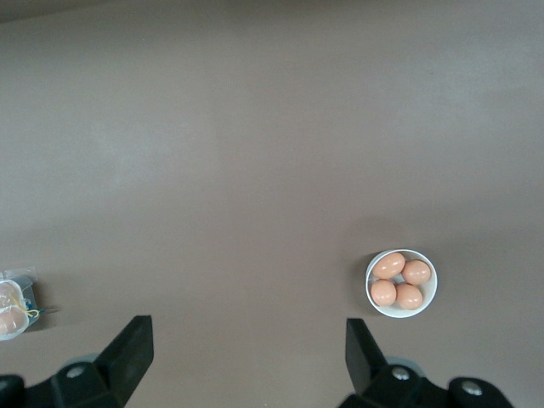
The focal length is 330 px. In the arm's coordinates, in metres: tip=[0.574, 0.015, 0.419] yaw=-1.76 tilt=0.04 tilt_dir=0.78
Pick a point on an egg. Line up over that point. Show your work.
Egg: pixel (389, 265)
Spot straight below the gripper: (273, 216)
Gap right in the picture ≈ 0.193 m
Gap up in the picture ≈ -0.079 m
Picture right, in the arm's axes = (cos(yaw), sin(yaw)) = (cos(-1.76), sin(-1.76)) = (-0.188, -0.982)
Picture up, in the arm's axes = (-sin(yaw), cos(yaw)) = (0.982, -0.188)
Move = gap right · picture right + gap up · picture up = 0.193 · (-0.188, -0.982) + (-0.079) · (0.982, -0.188) = (-0.114, -0.175) m
Target = tip + move = (0.574, 0.015) + (-0.114, -0.175) = (0.460, -0.160) m
Length of the move = √((-0.114)² + (-0.175)²) = 0.209 m
Already lined up (within 0.02 m)? 0.209 ≥ 0.02, so no
